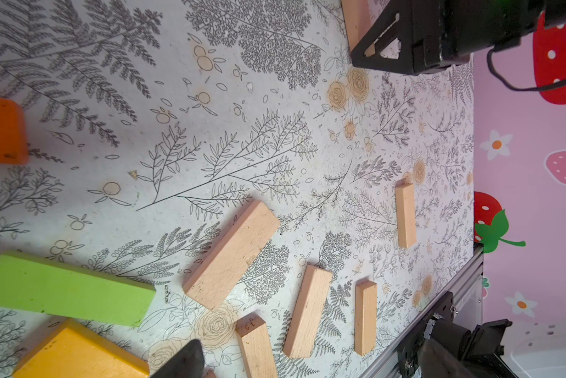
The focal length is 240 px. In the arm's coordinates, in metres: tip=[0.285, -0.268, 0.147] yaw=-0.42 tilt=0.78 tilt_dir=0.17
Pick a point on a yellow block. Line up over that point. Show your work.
Yellow block: at (76, 366)
Where the gripper would land: (218, 273)
Error right in the picture: about -0.083 m
Error up in the picture: about -0.037 m
Picture right, in the arm's axes = (cos(yaw), sin(yaw)) = (cos(-0.42), sin(-0.42)) = (0.913, -0.408)
Picture up, in the arm's axes = (-sin(yaw), cos(yaw)) = (0.408, 0.913)
Move = error right * picture right + error up * picture up = -0.083 * (0.913, -0.408) + (-0.037) * (0.408, 0.913) = (-0.091, 0.000) m
New position = tip + move = (0.285, -0.268) + (-0.091, 0.000) = (0.194, -0.268) m
Distance to move = sqrt((-0.091)^2 + 0.000^2) = 0.091 m
Lined up to begin with (within 0.02 m)? 0.091 >= 0.02, so no
